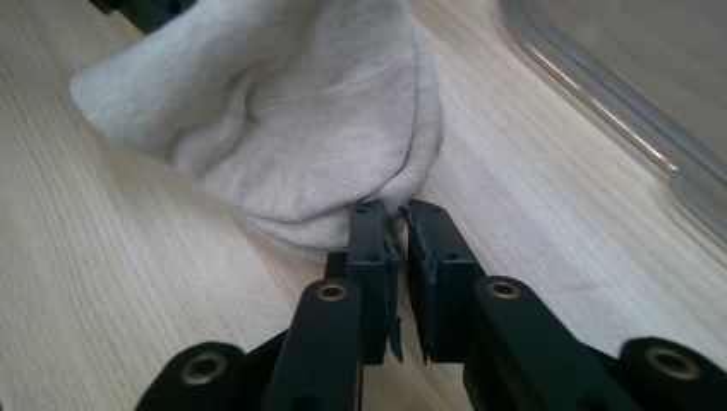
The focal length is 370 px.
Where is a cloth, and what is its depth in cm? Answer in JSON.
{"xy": [273, 93], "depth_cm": 9.6}
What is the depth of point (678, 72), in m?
0.129
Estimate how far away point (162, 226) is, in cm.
12.0
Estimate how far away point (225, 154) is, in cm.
9.6
